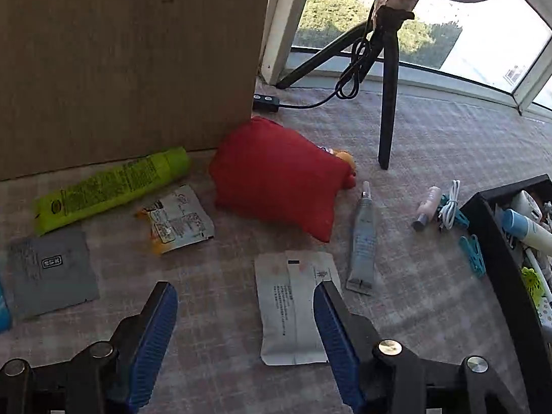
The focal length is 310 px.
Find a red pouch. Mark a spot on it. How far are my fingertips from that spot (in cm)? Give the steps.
Where the fingertips would meet: pixel (246, 286), depth ≈ 13.1 cm
Red pouch: pixel (276, 179), depth ≈ 25.4 cm
Forward = object depth - fingertip depth = 25.4 - 13.1 = 12.3 cm
Right of the fingertips ≈ 2.5 cm
Down from the fingertips ≈ -5.6 cm
Distance = sqrt(forward^2 + right^2 + down^2) = sqrt(12.3^2 + 2.5^2 + (-5.6)^2) = 13.7 cm
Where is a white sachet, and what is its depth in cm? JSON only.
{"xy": [291, 308], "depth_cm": 23.9}
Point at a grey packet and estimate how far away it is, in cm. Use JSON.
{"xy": [53, 273], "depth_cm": 20.8}
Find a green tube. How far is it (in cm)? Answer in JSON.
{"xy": [112, 190], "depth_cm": 25.3}
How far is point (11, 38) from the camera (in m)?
0.16
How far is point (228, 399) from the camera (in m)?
0.19
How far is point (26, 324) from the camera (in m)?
0.19
